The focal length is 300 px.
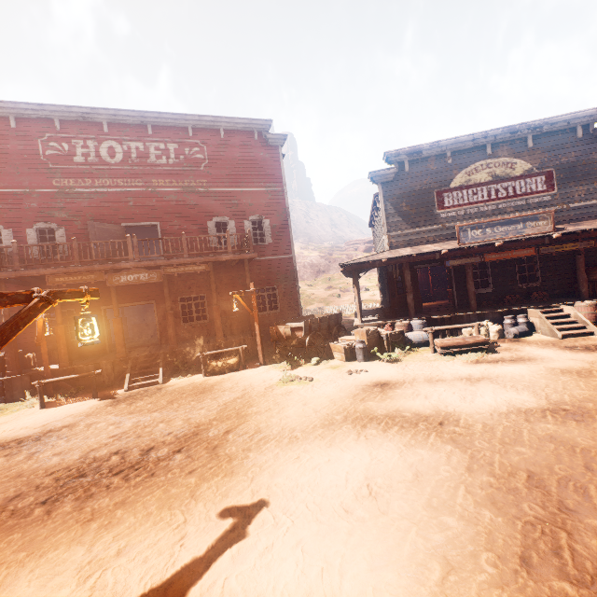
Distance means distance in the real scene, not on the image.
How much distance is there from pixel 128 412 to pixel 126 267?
6.25 m

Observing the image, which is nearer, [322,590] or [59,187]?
[322,590]

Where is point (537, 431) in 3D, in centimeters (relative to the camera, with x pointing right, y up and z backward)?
(385, -214, -480)

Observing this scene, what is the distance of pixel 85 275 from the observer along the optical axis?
1167 centimetres

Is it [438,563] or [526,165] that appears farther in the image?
[526,165]

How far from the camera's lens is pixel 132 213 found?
49.7ft

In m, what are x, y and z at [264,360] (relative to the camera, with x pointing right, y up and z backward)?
(-1.38, -2.51, -12.10)

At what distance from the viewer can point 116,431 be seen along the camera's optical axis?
7086 mm

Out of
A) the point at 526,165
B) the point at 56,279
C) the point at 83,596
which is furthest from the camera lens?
the point at 526,165

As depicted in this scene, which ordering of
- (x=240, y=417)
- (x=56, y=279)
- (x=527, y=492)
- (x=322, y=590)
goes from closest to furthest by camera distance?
(x=322, y=590) < (x=527, y=492) < (x=240, y=417) < (x=56, y=279)

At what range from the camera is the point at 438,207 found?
1427cm

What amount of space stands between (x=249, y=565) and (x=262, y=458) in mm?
2032

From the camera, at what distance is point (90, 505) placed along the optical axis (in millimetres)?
4367

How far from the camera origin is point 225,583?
2.86m

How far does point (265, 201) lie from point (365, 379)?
12.4 m

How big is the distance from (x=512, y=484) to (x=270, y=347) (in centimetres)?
1230

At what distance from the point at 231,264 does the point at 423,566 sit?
14.9 m

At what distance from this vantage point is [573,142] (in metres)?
13.1

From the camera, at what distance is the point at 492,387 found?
6816 mm

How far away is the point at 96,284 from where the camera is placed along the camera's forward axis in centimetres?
1456

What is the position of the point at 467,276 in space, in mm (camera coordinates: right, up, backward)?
(7072, 916, -12469)

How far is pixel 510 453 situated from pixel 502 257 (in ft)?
33.1

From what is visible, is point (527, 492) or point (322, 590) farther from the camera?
point (527, 492)
